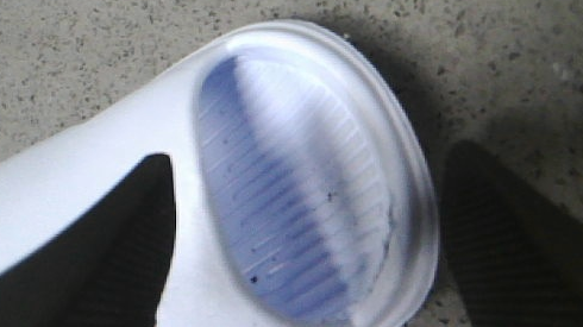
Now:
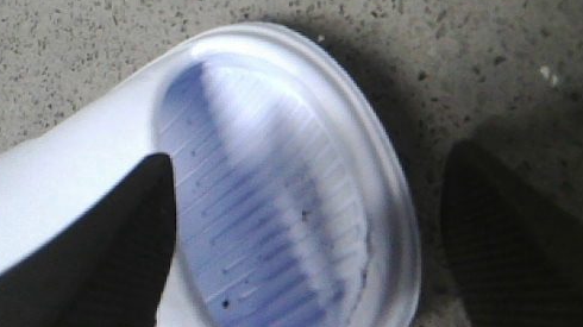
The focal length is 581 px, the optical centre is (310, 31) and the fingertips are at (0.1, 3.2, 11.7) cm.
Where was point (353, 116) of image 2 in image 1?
[379, 105]
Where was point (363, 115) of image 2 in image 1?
[388, 104]
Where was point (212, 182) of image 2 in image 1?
[243, 168]
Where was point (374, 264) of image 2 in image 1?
[395, 236]
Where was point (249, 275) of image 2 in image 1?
[276, 253]
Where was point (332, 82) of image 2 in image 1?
[359, 74]
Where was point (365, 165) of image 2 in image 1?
[389, 150]
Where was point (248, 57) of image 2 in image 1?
[279, 51]
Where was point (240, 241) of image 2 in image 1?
[269, 222]
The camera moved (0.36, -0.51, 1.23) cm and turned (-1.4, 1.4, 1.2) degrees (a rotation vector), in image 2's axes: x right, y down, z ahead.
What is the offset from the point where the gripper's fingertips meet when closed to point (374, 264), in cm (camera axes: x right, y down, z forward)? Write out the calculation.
Same point in image 1: (395, 236)
Lens distortion: small
Without the rotation = (395, 236) rotated by (1.4, -1.4, -1.2) degrees = (384, 218)
Parallax in y = 218 - 264 = -46 px
Pixels from centre = 218 - 31 = 187 px
Depth = (focal length × move down - pixels from centre × move ahead) / parallax = (581 × (-0.51) - 187 × 1.23) / (-46) = (-296.31 - 230.01) / (-46) = -526.32 / (-46) = 11.4 cm
Right of the camera = (x - centre x) × depth / focal length = (374 - 310) × 11.4 / 581 = 1.3 cm
Down from the camera = (y - centre y) × depth / focal length = (264 - 31) × 11.4 / 581 = 4.6 cm
Offset = (right, down, depth) - fingertips = (1.3, 4.6, 11.4) - (0.1, 3.2, 11.7) = (1.2, 1.4, -0.3) cm
Is that point where the fingertips would close? maybe
